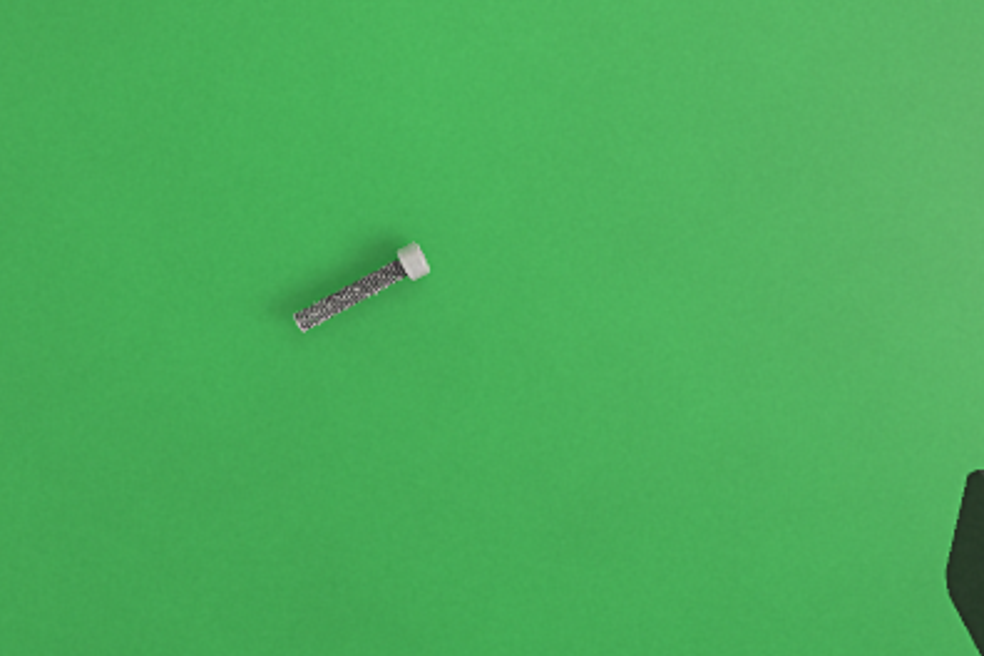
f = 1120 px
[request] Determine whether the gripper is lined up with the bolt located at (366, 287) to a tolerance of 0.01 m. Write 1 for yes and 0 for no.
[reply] 0
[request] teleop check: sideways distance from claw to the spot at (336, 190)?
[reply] Left 0.014 m
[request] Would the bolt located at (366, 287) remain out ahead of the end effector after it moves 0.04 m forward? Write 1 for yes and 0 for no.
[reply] 1
